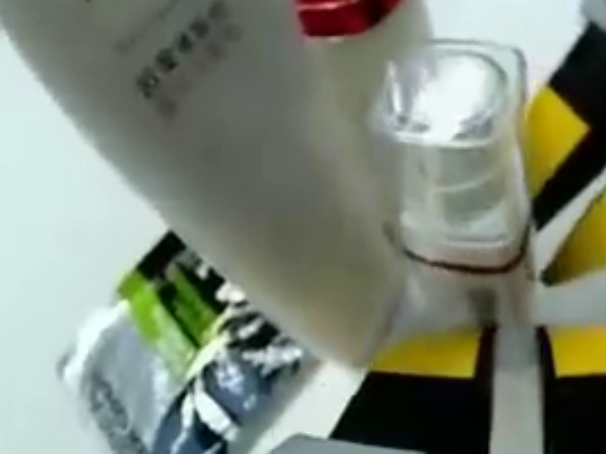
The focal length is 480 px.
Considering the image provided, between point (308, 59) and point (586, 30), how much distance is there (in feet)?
0.23

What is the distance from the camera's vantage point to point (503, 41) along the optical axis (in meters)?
0.26

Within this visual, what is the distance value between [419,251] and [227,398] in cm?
13.4

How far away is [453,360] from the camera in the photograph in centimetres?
9.4

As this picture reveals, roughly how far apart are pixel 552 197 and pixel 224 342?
0.493 ft

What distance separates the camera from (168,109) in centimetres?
7.5

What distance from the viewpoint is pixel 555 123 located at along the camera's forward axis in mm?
110

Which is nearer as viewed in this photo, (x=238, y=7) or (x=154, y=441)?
(x=238, y=7)

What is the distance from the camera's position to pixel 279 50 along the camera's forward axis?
0.289 feet

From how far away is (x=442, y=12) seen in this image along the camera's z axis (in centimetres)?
30.1

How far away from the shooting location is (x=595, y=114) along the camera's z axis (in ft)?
0.33

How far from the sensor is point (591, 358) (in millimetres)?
81

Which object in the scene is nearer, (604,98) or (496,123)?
(496,123)

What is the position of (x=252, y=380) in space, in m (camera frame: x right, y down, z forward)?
(-0.025, 0.063, 0.195)

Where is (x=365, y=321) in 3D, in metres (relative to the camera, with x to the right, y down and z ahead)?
(0.016, 0.027, 0.136)

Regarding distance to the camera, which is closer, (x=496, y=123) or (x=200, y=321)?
(x=496, y=123)

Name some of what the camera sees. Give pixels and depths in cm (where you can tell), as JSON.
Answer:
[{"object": "tall white tube", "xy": [170, 53], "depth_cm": 7.2}, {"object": "printed sachet", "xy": [191, 369], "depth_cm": 20.8}, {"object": "small clear-capped bottle", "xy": [453, 156]}]

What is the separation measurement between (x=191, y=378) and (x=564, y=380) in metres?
0.17
